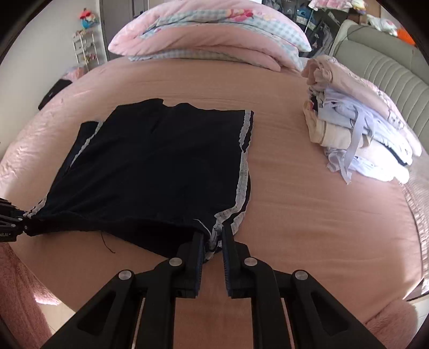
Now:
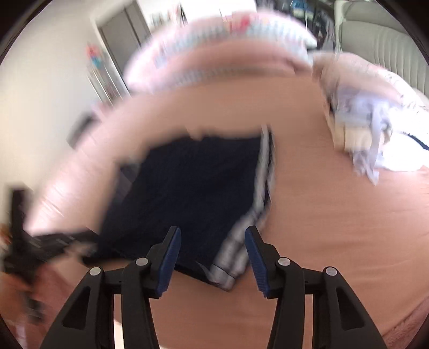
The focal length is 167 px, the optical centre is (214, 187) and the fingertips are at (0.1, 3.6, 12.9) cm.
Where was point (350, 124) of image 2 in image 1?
[332, 122]
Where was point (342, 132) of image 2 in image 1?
[323, 127]
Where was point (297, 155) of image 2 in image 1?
[274, 141]
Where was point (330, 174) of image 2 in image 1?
[305, 165]
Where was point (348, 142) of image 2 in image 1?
[327, 138]
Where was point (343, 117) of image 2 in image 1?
[327, 113]
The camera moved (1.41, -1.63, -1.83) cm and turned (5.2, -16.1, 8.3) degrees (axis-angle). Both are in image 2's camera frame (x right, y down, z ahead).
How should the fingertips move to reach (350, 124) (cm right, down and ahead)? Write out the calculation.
In image 1: (332, 122)
Lens distortion: too large to triangulate
Estimated depth ≈ 17.9 cm
Right of the camera ≈ 20.9 cm
Down from the camera ≈ -9.6 cm
Offset = (right, down, depth) - fingertips = (20.9, -9.6, 17.9) - (0.1, 3.6, 12.9) = (20.8, -13.2, 5.0) cm
Is that point where the fingertips would close? no
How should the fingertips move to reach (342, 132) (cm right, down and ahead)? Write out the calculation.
In image 1: (323, 127)
Lens distortion: too large to triangulate
Estimated depth ≈ 19.5 cm
Right of the camera ≈ 20.2 cm
Down from the camera ≈ -8.7 cm
Offset = (right, down, depth) - fingertips = (20.2, -8.7, 19.5) - (0.1, 3.6, 12.9) = (20.1, -12.3, 6.6) cm
Is that point where the fingertips would close? no
